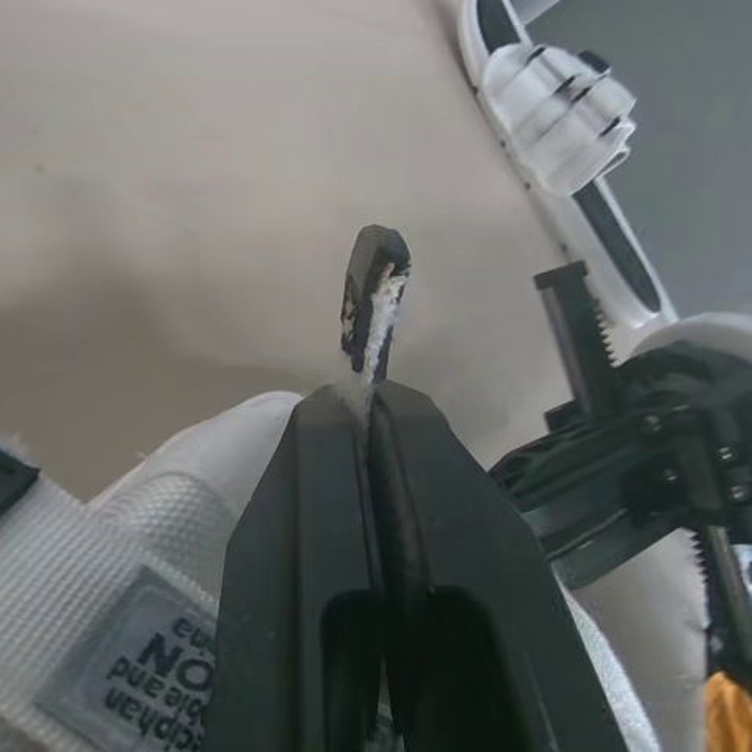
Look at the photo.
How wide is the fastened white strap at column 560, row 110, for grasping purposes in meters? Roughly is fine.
About 0.08 metres, judging by the image.
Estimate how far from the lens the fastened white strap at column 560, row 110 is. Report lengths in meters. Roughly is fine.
Close to 0.38 metres.
